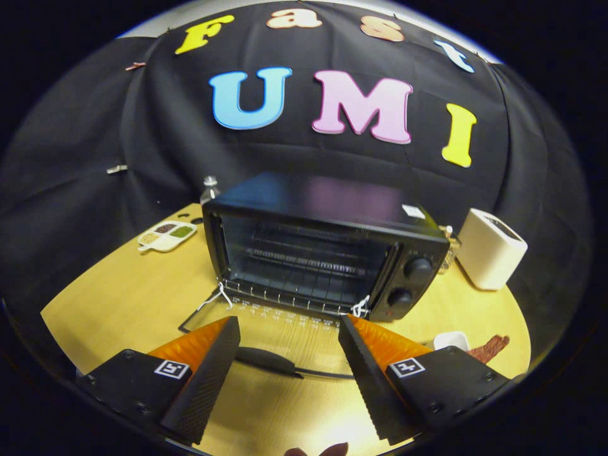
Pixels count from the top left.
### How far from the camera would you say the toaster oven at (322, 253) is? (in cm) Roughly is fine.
Approx. 41 cm.

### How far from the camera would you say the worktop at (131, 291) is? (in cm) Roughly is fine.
Approx. 30 cm.

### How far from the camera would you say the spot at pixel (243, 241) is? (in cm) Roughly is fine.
Approx. 37 cm.

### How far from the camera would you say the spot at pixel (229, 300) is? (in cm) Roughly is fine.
Approx. 31 cm.

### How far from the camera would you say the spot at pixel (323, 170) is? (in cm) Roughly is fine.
Approx. 72 cm.

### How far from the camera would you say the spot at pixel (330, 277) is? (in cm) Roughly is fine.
Approx. 37 cm.

